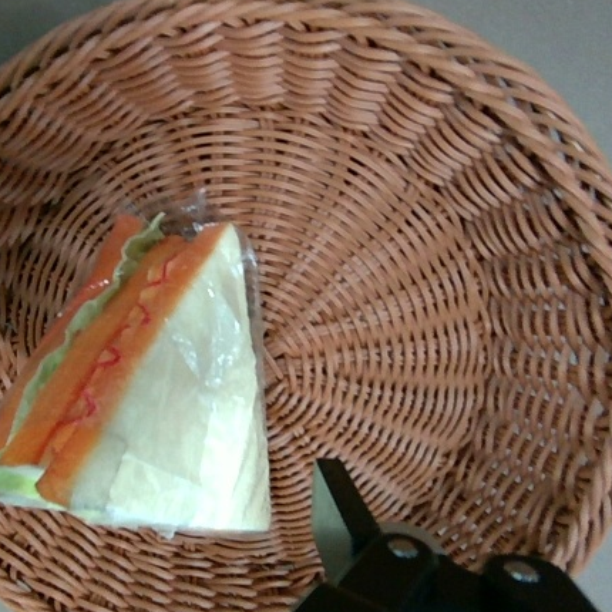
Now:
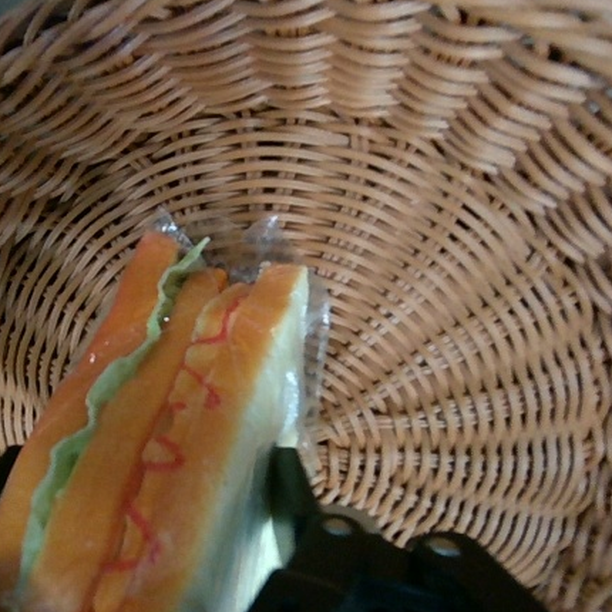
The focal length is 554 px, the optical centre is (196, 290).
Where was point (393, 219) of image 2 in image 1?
[300, 176]
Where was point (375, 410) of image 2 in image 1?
[313, 322]
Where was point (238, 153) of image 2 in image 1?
[179, 145]
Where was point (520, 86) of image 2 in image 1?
[359, 66]
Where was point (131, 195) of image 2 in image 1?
[104, 190]
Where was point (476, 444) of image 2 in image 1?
[393, 336]
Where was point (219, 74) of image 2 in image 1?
[154, 90]
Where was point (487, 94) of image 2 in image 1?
[341, 75]
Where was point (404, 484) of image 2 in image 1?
[347, 377]
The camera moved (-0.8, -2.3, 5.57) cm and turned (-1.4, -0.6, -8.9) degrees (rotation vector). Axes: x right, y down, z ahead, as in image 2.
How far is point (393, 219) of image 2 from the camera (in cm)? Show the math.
Same point in image 1: (300, 176)
Lens distortion: small
Corrected for the turn = (300, 176) rotated by (1.4, 0.6, 8.9) degrees = (324, 180)
Parallax in x = 324 - 393 = -69 px
Pixels from centre = 324 - 196 = 128 px
Depth = (focal length * move right - pixels from centre * move ahead) / parallax = (554 * (-0.8) - 128 * 5.57) / (-69) = (-443.2 - 712.96) / (-69) = -1156.16 / (-69) = 16.8 cm
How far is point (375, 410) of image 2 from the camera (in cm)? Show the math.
Same point in image 1: (313, 322)
Lens distortion: small
Corrected for the turn = (313, 322) rotated by (1.4, 0.6, 8.9) degrees = (314, 327)
Parallax in y = 327 - 410 = -83 px
Pixels from centre = 327 - 290 = 37 px
Depth = (focal length * move down - pixels from centre * move ahead) / parallax = (554 * (-2.3) - 37 * 5.57) / (-83) = (-1274.2 - 206.09) / (-83) = -1480.29 / (-83) = 17.8 cm
